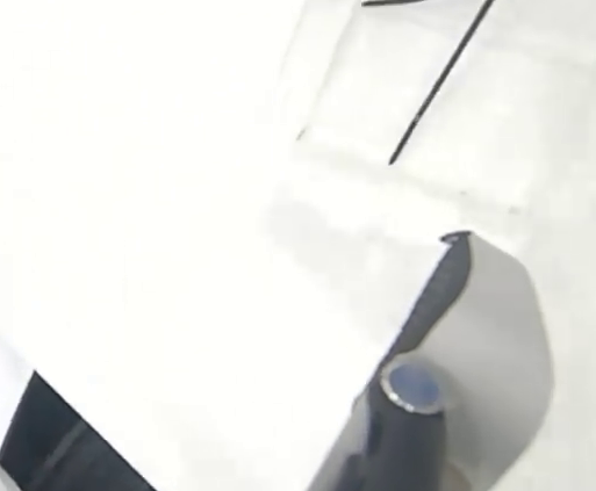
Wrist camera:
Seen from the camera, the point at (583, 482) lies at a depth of 8.6 inches.
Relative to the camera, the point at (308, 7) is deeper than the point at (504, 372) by 5.7 inches.
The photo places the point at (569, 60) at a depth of 8.3 inches.
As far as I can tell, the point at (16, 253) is 12.4 inches from the camera.
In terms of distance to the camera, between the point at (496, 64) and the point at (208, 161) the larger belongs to the point at (208, 161).
